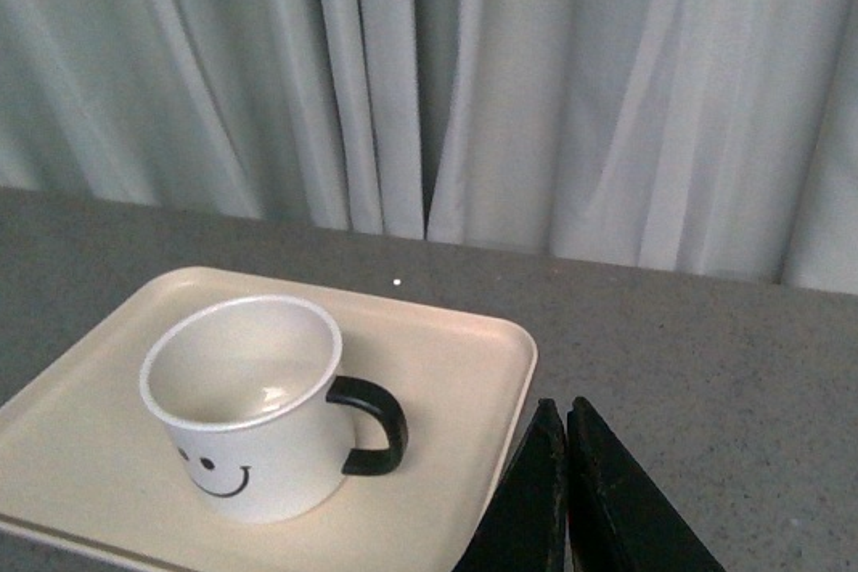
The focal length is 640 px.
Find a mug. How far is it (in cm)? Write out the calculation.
Pixel: (243, 386)
Opposite edges: (213, 305), (327, 495)
Apparent size = √((327 - 213)² + (495 - 305)²) = 222 px
Real size ≈ 11.6 cm
Depth = focal length · real size / apparent size = 640 · 11.6 / 222 = 33.4 cm
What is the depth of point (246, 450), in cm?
28.2
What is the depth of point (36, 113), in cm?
59.2
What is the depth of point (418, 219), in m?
0.55
